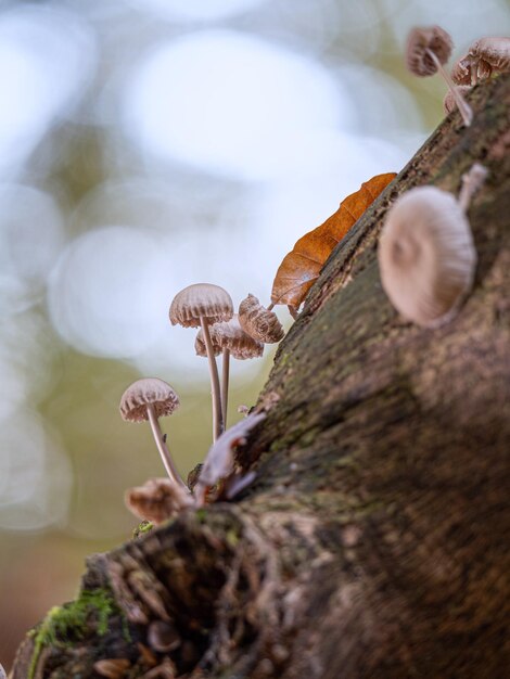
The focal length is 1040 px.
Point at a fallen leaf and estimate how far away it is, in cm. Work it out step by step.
Pixel: (322, 244)
Opposite edges: (272, 303), (386, 173)
Size in pixels = √((386 − 272)² + (303 − 173)²) = 173 px
Physical size ≈ 3.8 cm
Depth = focal length × physical size ÷ size in pixels = 1040 × 3.8 ÷ 173 = 22.8 cm
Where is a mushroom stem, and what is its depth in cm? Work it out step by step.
Pixel: (213, 382)
Opposite edges: (202, 316), (217, 437)
Size in pixels = √((217 − 202)² + (437 − 316)²) = 122 px
Physical size ≈ 2.7 cm
Depth = focal length × physical size ÷ size in pixels = 1040 × 2.7 ÷ 122 = 23.0 cm
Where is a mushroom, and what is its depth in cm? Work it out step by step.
Pixel: (430, 253)
Opposite edges: (415, 322), (475, 164)
Size in pixels = √((475 − 415)² + (322 − 164)²) = 169 px
Physical size ≈ 2.5 cm
Depth = focal length × physical size ÷ size in pixels = 1040 × 2.5 ÷ 169 = 15.4 cm
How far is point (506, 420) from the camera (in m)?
0.148
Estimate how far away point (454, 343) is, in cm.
15.3
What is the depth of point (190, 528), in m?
0.147
